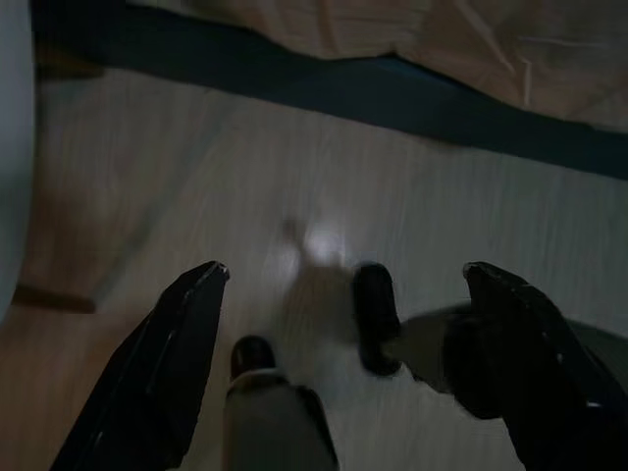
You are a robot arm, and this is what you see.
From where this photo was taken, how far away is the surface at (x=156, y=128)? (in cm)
59.7 centimeters
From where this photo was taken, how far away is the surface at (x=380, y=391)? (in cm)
66.1 centimeters
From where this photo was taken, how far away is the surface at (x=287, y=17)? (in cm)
35.4 centimeters
